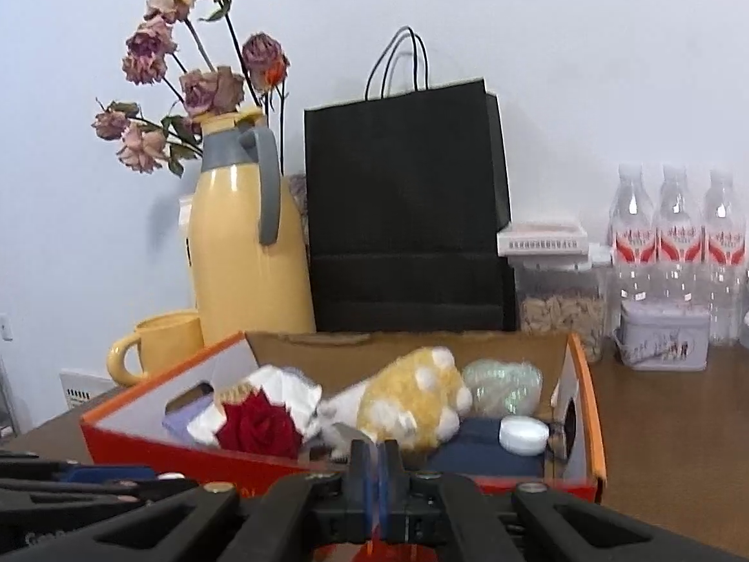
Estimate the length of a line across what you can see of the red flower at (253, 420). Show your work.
Actual size: about 4.5 cm
Edge pixels: (226, 416), (296, 428)
Apparent size = sqrt((296 - 226)^2 + (428 - 416)^2) = 71 px
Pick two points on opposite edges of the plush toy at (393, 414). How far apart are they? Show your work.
Actual size: about 10.9 cm
Edge pixels: (331, 446), (463, 380)
Apparent size = sqrt((463 - 331)^2 + (446 - 380)^2) = 148 px
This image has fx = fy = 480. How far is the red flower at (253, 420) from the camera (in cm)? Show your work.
Distance = focal length * actual size / apparent size = 480 * 4.5 / 71 = 30.4 cm
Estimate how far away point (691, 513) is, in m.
0.24
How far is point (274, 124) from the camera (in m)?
0.71
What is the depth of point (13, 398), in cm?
142.9
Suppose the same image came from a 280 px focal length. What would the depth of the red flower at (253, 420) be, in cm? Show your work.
Distance = focal length * actual size / apparent size = 280 * 4.5 / 71 = 17.7 cm
